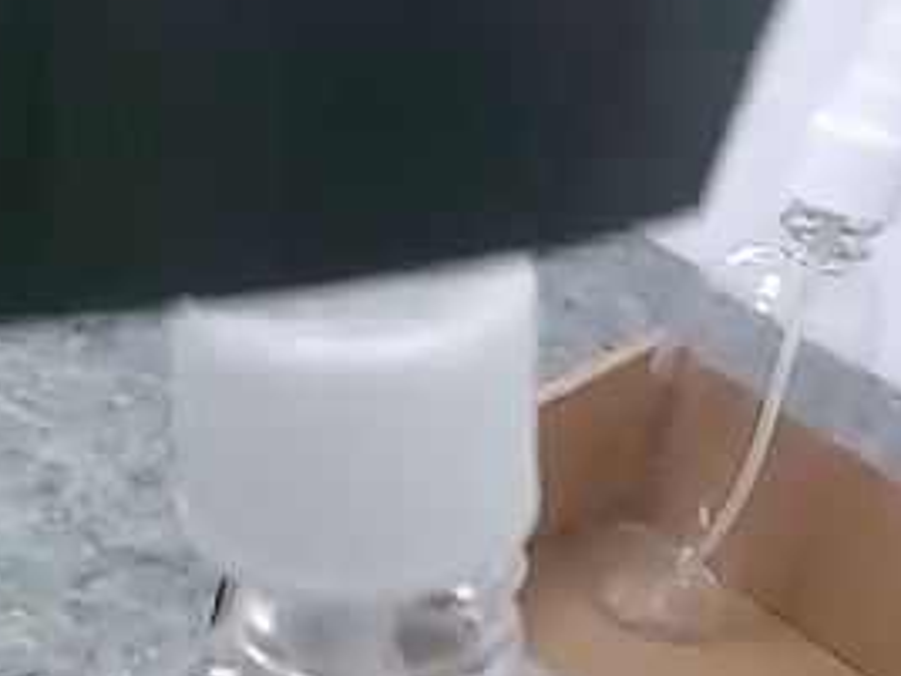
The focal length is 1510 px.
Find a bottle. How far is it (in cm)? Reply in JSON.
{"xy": [805, 277], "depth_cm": 31.0}
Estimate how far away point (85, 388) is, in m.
0.375
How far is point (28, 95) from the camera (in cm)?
3.9
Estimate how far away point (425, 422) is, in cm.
8.6
